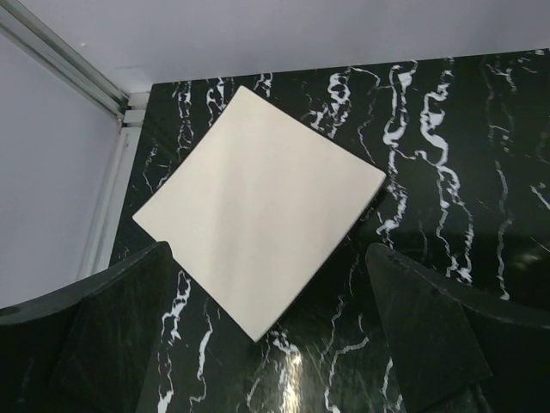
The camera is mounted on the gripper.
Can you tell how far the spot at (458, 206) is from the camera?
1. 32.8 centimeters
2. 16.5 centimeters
1
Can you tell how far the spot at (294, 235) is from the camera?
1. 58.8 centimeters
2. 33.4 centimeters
2
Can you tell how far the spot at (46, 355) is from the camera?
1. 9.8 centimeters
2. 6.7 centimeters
2
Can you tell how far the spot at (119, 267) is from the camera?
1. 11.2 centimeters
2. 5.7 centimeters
1
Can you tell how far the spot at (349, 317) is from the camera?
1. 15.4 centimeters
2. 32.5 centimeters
2
